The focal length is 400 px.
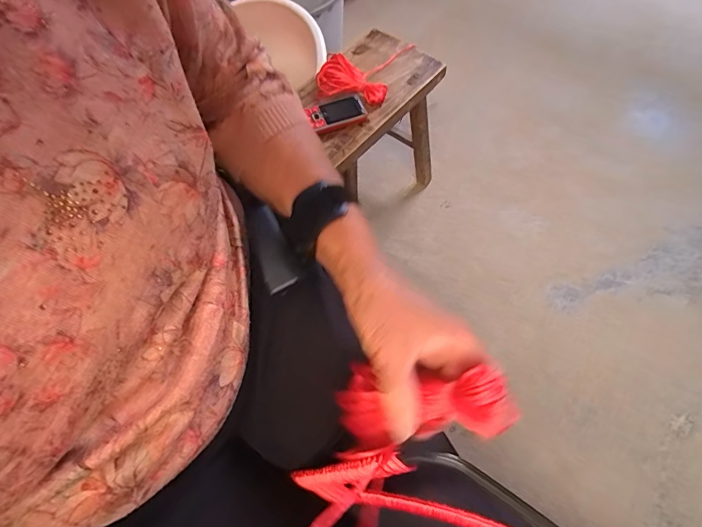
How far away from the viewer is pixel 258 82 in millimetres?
330

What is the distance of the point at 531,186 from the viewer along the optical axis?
3.438ft

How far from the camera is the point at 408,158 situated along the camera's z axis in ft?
3.50

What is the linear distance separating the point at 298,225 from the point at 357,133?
438mm

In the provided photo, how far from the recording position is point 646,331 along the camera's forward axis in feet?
2.78

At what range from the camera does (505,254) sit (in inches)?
37.41

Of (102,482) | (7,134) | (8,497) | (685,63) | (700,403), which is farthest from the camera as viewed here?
(685,63)

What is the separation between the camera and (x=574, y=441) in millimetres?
749

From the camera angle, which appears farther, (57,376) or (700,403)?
(700,403)

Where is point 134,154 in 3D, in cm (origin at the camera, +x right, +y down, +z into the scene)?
(-11.1, -5.6, 20.5)

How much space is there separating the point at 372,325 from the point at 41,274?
0.19 metres

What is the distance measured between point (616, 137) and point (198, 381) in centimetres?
131.0

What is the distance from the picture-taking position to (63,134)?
0.18 m

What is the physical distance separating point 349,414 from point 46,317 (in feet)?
0.67

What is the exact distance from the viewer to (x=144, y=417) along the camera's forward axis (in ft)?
0.75

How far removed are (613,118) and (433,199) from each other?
64.8 cm

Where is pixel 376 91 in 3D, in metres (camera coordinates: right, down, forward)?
(0.046, -0.312, 0.724)

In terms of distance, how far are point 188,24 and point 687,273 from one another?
1114 mm

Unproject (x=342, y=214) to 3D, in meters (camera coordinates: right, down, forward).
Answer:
(-0.007, -0.038, 0.306)

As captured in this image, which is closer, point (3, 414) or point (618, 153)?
point (3, 414)

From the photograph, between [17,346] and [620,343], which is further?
[620,343]

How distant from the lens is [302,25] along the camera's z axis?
883 mm

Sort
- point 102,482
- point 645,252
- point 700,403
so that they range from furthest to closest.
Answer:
point 645,252, point 700,403, point 102,482
